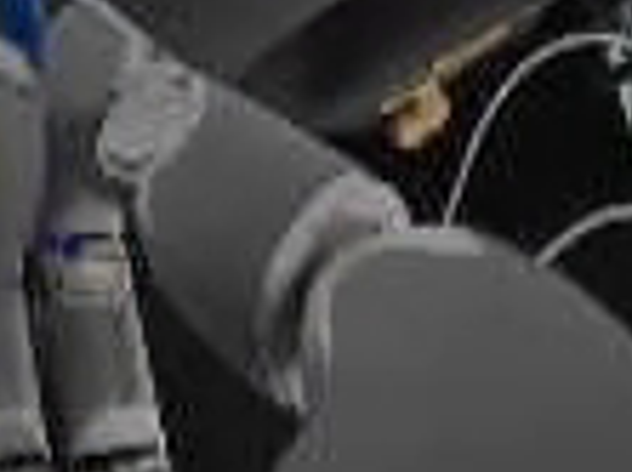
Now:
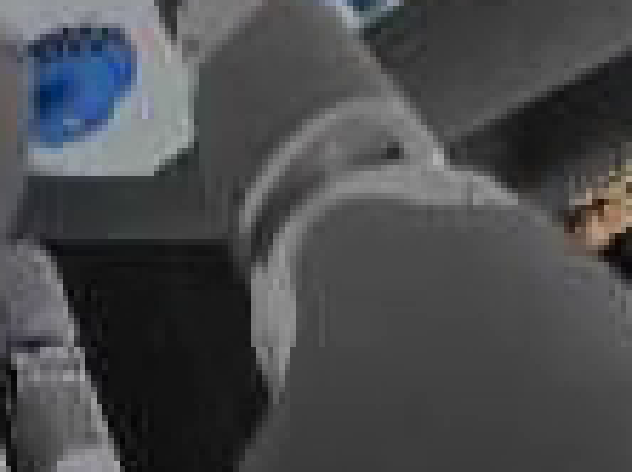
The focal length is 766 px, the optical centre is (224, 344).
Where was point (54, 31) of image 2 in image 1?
out of view
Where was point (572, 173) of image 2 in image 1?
[382, 71]
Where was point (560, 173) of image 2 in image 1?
[359, 81]
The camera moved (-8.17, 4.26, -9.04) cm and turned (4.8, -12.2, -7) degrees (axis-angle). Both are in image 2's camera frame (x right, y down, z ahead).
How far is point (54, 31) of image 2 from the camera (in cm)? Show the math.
Same point in image 1: out of view, so can't triangulate
Depth ≈ 27.0 cm
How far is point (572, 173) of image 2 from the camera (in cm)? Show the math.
Same point in image 1: (382, 71)
Lens distortion: too large to triangulate
Depth ≈ 135.8 cm
